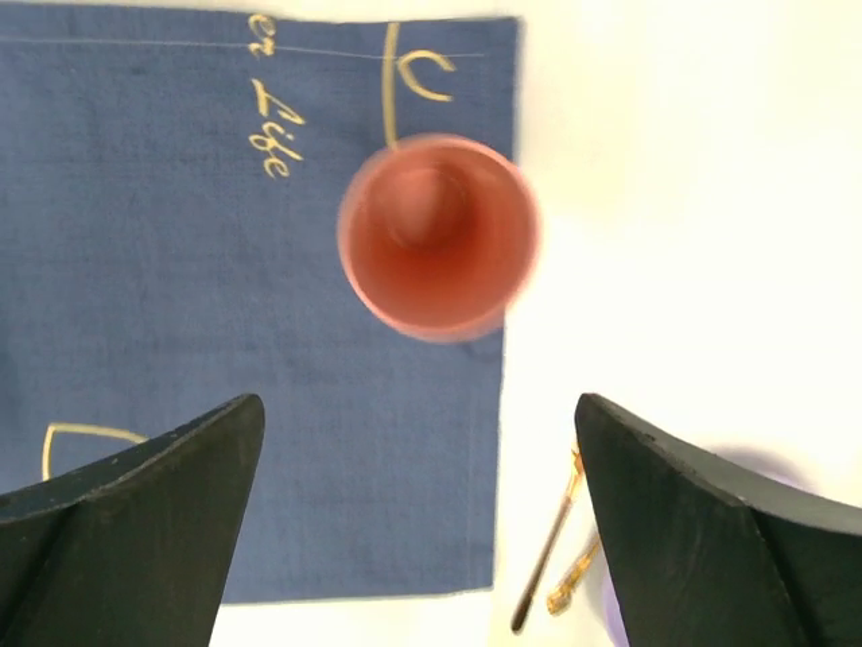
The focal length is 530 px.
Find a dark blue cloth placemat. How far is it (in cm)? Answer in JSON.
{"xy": [171, 276], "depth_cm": 35.2}
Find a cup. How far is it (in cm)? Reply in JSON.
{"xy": [438, 221], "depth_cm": 34.6}
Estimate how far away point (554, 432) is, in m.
0.401
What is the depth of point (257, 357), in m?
0.369
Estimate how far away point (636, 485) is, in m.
0.108
